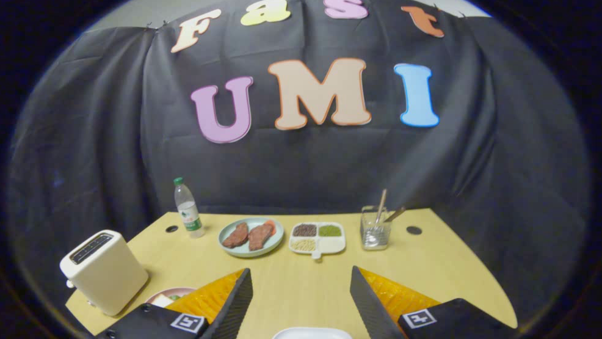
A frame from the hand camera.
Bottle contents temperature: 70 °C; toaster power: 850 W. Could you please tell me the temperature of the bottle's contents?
The temperature of the bottle's contents is given as 70 °C.
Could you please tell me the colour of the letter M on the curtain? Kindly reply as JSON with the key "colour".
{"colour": "peach"}
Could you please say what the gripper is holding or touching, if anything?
Nothing at all
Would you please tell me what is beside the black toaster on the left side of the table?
The toaster on the left is actually white, and a partly hidden plate is beside it.
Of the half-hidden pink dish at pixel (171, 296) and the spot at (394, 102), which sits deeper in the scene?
the spot at (394, 102)
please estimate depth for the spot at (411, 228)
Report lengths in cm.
roughly 54.9 cm
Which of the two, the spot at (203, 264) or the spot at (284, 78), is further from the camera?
the spot at (284, 78)
